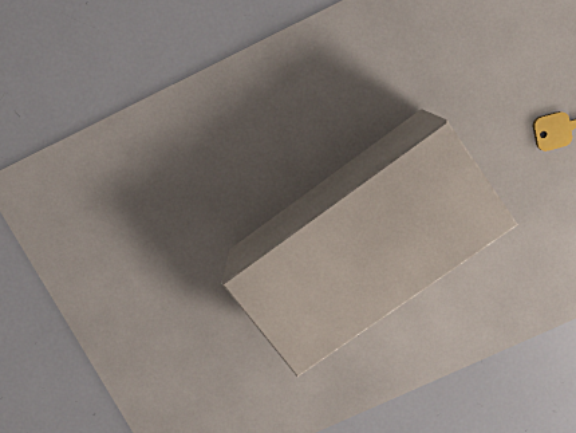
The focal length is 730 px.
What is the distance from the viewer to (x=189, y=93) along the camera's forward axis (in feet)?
1.305

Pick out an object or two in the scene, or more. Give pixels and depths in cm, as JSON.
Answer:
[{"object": "block", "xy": [365, 240], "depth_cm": 35.0}, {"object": "key", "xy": [563, 128], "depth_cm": 40.0}]

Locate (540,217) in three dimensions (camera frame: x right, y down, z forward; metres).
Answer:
(0.145, 0.001, 0.415)

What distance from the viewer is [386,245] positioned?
0.351 m

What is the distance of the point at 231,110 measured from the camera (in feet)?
1.312

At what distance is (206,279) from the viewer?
0.421 meters

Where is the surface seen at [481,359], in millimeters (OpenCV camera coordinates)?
(117, 87, 437)

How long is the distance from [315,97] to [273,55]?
3.1 centimetres

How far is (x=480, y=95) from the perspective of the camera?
40.0 centimetres

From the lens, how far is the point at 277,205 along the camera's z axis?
0.412m

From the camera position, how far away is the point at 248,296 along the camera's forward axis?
1.168ft

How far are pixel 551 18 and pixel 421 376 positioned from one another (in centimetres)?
21.6

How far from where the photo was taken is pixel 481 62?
39.6 cm

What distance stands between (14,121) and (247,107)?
12.8 centimetres
